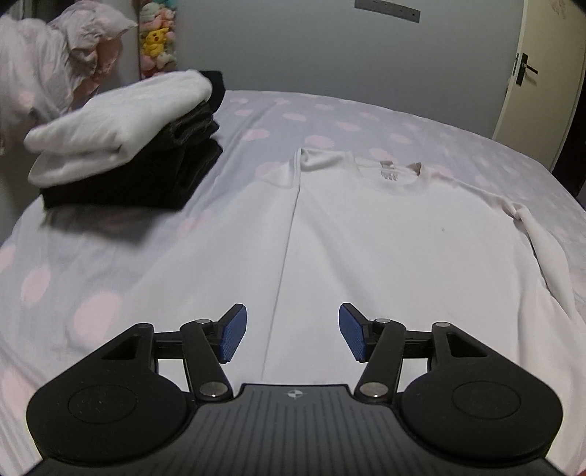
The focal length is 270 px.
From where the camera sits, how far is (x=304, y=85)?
5.015 feet

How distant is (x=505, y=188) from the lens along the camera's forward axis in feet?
1.86

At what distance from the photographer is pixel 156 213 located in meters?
0.37

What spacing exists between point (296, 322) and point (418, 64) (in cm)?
177.9

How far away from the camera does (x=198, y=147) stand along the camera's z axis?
15.95 inches

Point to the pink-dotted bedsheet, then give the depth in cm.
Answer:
(92, 278), 27.1 cm

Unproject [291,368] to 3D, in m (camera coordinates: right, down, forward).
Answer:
(-0.003, 0.112, 0.227)

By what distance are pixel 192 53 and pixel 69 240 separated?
1721 mm

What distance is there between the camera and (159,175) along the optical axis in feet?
1.09

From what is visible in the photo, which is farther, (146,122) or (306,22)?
(306,22)

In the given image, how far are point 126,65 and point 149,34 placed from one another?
24.9 cm

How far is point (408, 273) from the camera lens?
0.32 metres

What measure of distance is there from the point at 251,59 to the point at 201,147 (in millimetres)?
1449

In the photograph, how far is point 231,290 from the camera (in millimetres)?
277

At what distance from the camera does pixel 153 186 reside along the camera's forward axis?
0.34 meters

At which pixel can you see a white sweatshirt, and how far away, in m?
(385,238), 0.363 m

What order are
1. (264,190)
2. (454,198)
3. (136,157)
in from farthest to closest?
(454,198) > (264,190) > (136,157)

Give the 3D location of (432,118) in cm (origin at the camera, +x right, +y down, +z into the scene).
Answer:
(92.4, -85.0, 151.9)

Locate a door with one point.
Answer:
[542,92]

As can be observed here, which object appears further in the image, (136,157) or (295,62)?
(295,62)
